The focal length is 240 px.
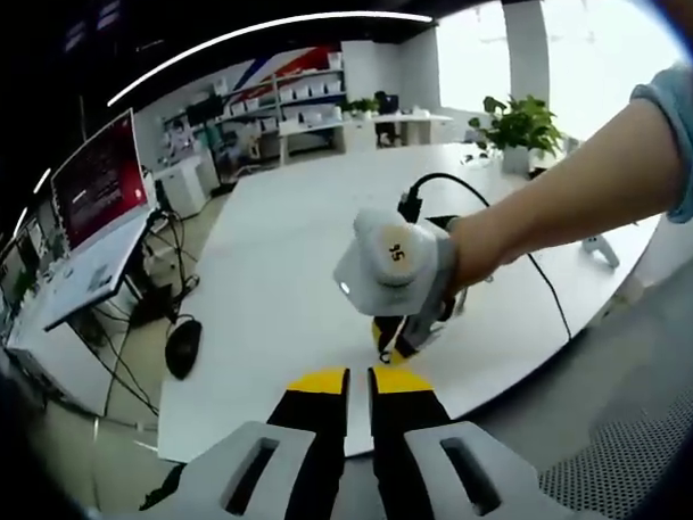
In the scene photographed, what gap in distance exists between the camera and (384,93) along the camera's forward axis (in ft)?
11.011

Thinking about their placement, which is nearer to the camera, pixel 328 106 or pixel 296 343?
pixel 296 343

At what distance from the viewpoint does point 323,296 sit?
0.394 metres

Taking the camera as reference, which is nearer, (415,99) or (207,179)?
(207,179)

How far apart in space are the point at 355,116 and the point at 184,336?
147.27 inches

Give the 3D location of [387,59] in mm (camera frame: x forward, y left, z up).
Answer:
(4027, -887, 4553)

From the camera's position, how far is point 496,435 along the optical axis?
0.596 feet

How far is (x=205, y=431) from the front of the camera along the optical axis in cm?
21.6

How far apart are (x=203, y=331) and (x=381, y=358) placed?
0.996 feet

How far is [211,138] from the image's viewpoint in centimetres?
314.9

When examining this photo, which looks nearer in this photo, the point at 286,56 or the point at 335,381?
the point at 335,381

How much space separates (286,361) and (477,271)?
0.863 feet

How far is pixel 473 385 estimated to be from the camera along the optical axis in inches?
9.28

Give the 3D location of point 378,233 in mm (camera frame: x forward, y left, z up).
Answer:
(134, -18, 15)

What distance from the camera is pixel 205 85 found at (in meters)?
3.787

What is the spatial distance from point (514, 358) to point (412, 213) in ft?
0.834

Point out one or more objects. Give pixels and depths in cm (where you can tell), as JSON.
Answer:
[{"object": "red-lit monitor", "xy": [95, 188]}, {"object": "black cable", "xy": [533, 262]}, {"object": "potted plant", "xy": [522, 125], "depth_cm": 64.0}]

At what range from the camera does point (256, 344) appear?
1.084 feet
